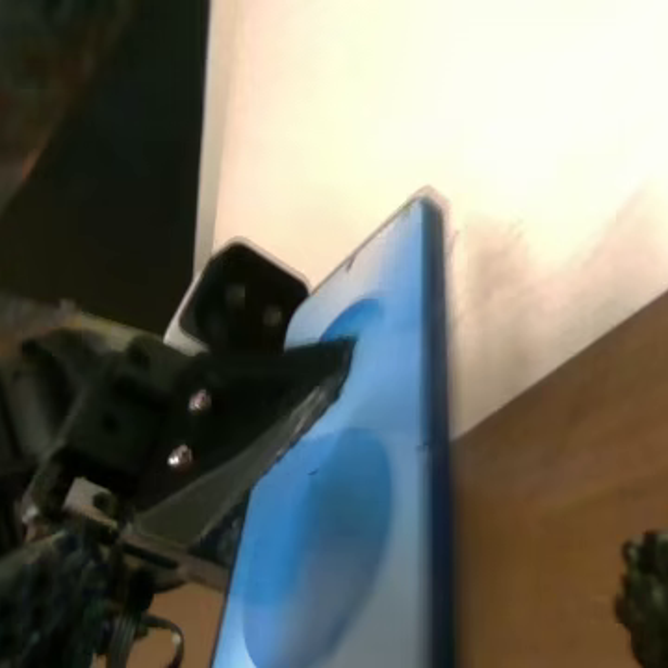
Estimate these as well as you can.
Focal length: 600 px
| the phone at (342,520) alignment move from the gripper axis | 0.7 cm to the left and 2.0 cm down. |
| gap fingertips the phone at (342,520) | 3.7 cm. |
